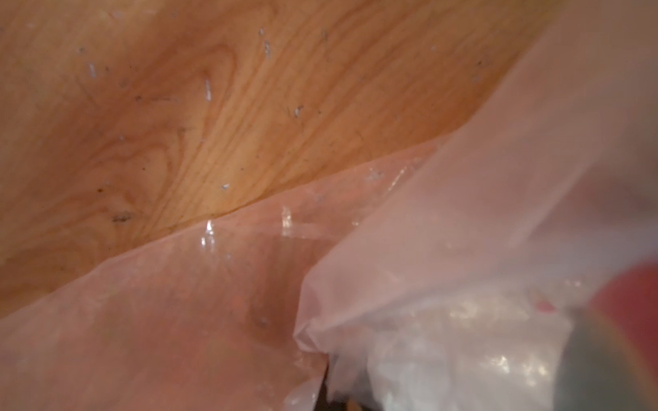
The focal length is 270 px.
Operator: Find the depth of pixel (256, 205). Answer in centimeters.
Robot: About 9.0 centimeters.
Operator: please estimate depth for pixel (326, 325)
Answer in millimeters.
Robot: About 95 millimeters.
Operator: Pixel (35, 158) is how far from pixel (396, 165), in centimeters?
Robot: About 11.6 centimeters.
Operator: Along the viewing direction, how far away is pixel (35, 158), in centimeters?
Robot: About 9.3 centimeters.
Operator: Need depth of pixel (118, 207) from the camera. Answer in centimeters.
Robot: About 9.4 centimeters.
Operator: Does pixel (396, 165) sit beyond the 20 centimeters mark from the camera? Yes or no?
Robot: No.
